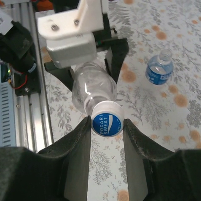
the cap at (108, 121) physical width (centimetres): 2.7
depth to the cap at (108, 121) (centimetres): 13.8
